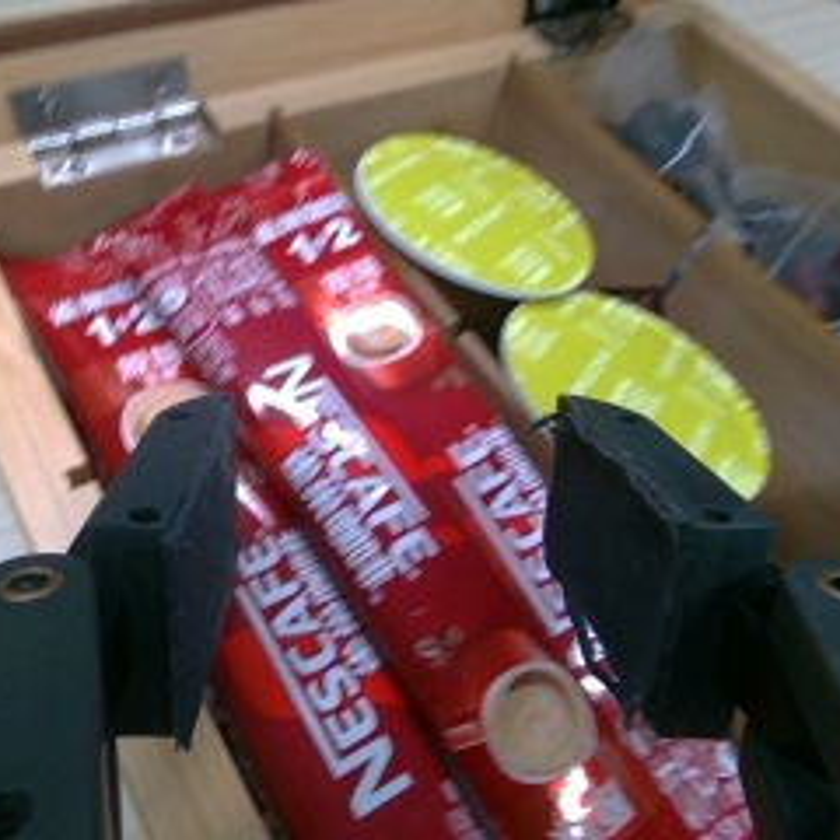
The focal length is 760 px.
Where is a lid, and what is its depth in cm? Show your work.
Position in the image: (586, 344)
Endpoints: (502, 329), (763, 430)
Size in pixels = √((763 - 502)² + (430 - 329)²) = 280 px
Real size ≈ 5.3 cm
Depth = focal length × real size / size in pixels = 760 × 5.3 / 280 = 14.4 cm
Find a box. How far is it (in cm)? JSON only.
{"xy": [323, 75], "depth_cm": 17.8}
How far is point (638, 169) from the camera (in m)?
0.175
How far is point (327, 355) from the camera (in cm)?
12.6
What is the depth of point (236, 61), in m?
0.167
